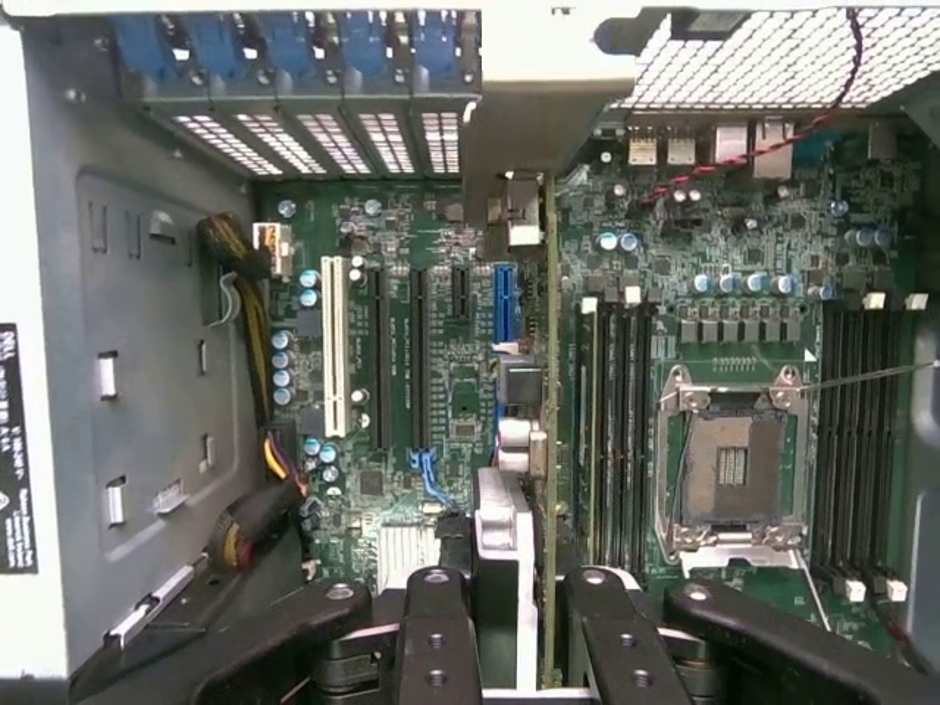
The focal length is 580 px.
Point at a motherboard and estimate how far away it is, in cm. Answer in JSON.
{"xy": [729, 434], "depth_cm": 29.0}
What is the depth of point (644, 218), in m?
0.28
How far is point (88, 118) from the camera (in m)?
0.16
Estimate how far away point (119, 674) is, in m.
0.16
